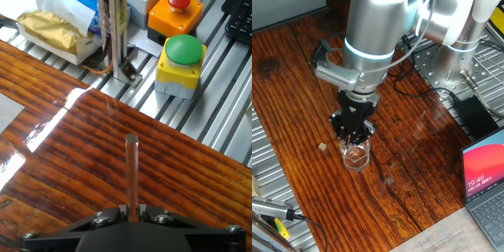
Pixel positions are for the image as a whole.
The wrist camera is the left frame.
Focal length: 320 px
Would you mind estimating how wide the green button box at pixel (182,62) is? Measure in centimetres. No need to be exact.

It's about 7 cm across.

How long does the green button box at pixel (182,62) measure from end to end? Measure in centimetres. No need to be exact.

It measures roughly 10 cm.

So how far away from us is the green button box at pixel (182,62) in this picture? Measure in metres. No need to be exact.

About 0.49 m from the camera.

